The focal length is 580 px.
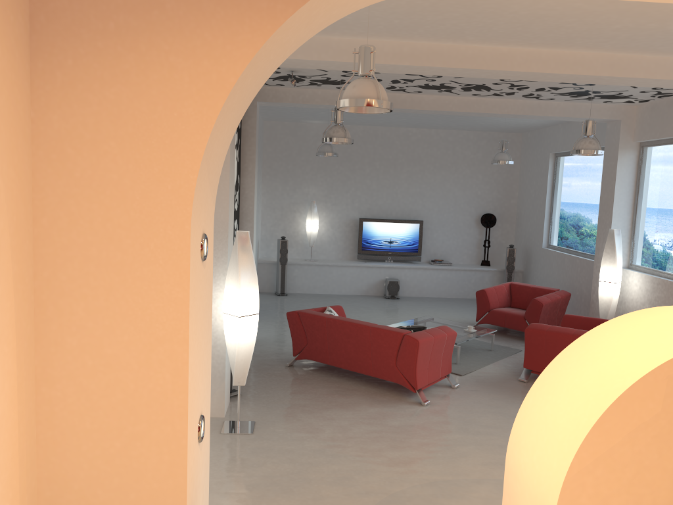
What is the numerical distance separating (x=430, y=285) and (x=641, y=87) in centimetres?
610

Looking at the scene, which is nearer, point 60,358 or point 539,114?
point 60,358

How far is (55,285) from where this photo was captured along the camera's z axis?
74.6 inches

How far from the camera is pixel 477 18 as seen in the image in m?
4.41

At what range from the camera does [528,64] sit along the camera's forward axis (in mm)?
5270

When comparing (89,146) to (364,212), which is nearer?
(89,146)

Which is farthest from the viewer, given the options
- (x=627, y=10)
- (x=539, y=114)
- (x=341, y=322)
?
(x=539, y=114)

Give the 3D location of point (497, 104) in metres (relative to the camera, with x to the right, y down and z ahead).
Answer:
(2.24, -2.05, 8.08)

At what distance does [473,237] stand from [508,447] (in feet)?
34.1

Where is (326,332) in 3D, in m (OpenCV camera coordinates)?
(-0.11, 0.90, 6.60)

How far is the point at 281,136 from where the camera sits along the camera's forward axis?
12177 millimetres

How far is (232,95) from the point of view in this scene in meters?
1.92

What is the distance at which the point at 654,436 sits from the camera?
81.7 inches

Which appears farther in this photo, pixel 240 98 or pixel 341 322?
pixel 341 322

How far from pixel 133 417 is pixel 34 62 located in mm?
1184

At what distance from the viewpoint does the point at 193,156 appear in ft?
6.15

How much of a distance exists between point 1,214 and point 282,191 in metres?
10.7

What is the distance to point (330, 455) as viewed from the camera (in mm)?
4796

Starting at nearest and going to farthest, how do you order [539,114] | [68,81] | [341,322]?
[68,81], [341,322], [539,114]

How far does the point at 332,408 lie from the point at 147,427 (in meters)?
4.00

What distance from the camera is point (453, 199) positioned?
1254 centimetres

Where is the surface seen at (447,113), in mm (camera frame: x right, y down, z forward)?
(1576, -1978, 8295)

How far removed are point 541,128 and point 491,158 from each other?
1342mm
